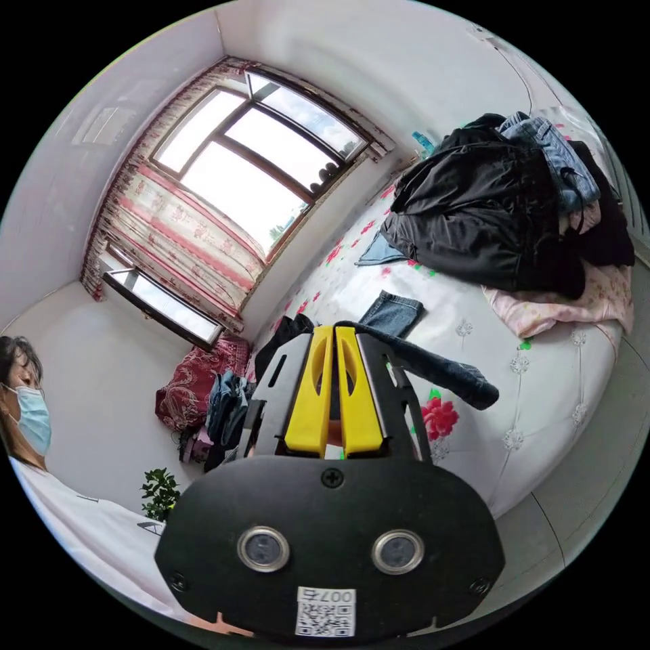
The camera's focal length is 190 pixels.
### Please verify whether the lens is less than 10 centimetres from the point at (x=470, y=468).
no

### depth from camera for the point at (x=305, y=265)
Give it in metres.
The point at (x=305, y=265) sits 1.844 metres from the camera.

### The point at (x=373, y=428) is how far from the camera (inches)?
The camera is separated from the point at (x=373, y=428) by 2.5 inches.

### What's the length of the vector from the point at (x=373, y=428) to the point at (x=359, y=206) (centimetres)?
Between the point at (x=373, y=428) and the point at (x=359, y=206), the distance is 212.5 centimetres.

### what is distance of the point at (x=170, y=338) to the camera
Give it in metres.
Seen from the camera, the point at (x=170, y=338) lies at a depth of 1.812 metres.

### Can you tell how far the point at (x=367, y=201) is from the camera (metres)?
From the lens, the point at (x=367, y=201) is about 1.680 metres away.

